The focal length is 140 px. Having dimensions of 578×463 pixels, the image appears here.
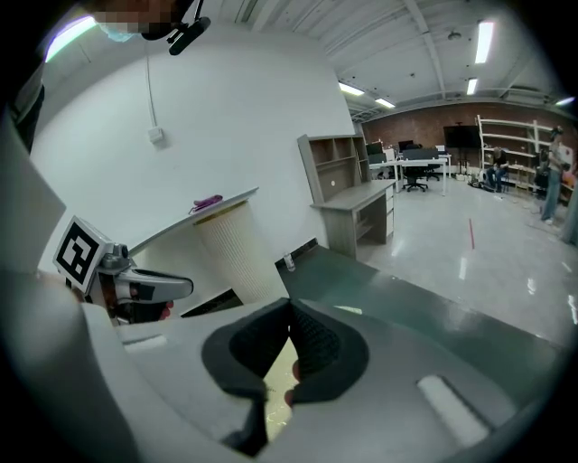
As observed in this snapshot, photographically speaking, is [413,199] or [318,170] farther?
[413,199]

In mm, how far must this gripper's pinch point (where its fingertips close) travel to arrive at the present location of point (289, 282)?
1008

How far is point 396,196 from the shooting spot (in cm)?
270.2

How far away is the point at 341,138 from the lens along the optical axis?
1.281 m

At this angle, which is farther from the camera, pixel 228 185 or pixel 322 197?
pixel 322 197

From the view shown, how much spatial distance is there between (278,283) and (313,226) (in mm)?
749

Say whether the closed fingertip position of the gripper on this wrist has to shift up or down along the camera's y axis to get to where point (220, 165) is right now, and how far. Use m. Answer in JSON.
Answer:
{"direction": "up", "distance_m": 0.500}

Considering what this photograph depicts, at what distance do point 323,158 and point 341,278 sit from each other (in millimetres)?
1105

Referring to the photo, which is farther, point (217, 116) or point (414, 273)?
point (414, 273)

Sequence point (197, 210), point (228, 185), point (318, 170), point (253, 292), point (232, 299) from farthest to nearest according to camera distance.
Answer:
1. point (318, 170)
2. point (232, 299)
3. point (228, 185)
4. point (253, 292)
5. point (197, 210)

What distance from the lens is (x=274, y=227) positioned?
113.5 cm

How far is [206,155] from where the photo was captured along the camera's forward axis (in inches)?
30.11

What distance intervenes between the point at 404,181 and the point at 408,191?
59.6 cm

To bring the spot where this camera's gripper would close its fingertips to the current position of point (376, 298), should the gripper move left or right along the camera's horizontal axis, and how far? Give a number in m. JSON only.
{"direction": "right", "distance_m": 0.506}

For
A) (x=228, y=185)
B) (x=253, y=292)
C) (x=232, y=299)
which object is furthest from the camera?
(x=232, y=299)

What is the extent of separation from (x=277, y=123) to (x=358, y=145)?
1.009 metres

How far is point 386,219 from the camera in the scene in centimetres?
134.1

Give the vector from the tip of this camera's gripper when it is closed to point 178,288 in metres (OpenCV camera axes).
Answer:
(-0.149, 0.029, 0.043)

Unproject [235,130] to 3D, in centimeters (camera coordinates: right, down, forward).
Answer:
(-39.6, -71.3, 81.5)

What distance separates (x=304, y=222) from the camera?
50.68 inches

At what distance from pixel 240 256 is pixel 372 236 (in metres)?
1.612

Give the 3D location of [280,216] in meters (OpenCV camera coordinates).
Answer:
(-0.084, -0.113, 1.145)

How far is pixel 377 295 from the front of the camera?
2.243ft

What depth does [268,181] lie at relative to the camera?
1030 mm

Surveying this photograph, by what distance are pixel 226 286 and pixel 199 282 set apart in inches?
8.58

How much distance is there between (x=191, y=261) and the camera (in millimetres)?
849

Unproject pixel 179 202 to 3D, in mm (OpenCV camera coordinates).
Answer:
(-731, -183, 744)
